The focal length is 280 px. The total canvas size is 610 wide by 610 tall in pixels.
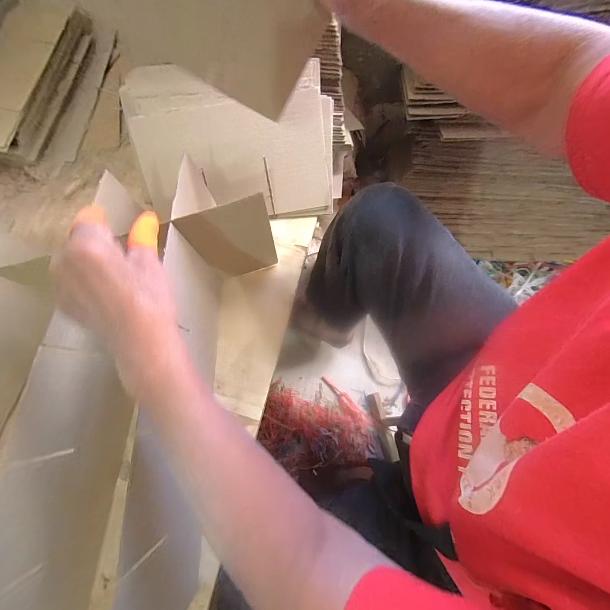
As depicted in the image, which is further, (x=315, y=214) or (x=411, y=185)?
(x=411, y=185)

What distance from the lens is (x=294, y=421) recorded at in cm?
72.0

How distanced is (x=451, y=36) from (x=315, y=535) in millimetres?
467

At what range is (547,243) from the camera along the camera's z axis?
2.813 feet

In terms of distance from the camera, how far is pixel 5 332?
43.9cm

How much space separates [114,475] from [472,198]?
3.456 ft

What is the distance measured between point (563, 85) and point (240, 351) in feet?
1.674

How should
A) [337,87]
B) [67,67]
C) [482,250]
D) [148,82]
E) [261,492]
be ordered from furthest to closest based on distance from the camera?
[482,250]
[67,67]
[337,87]
[148,82]
[261,492]

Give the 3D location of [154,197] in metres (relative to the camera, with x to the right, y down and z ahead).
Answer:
(-0.292, -0.208, 0.538)

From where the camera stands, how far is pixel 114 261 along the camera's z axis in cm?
19.9

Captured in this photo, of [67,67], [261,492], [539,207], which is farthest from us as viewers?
[539,207]

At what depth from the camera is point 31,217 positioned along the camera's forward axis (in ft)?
1.901

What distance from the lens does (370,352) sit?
34.09 inches

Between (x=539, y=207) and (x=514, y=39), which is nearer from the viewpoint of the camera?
(x=514, y=39)

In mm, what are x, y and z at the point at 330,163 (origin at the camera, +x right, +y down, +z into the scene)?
(49, -272, 533)

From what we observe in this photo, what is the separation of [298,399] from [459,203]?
29.20 inches

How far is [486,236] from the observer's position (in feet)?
2.900

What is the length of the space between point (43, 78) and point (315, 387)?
0.969 meters

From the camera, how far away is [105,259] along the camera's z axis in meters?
0.195

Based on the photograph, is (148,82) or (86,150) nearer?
(148,82)

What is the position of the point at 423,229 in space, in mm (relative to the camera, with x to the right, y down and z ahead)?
(154, -98, 359)

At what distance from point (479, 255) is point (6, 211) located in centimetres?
125.9

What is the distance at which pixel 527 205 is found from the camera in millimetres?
803
